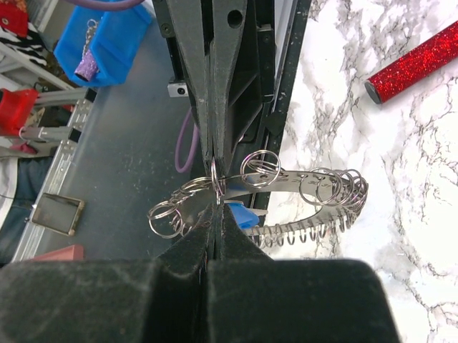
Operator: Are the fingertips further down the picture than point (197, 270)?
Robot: No
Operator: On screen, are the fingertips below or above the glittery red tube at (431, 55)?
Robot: Below
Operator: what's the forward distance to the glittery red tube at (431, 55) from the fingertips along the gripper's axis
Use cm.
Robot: 24.9 cm
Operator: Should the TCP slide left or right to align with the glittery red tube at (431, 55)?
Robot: Right
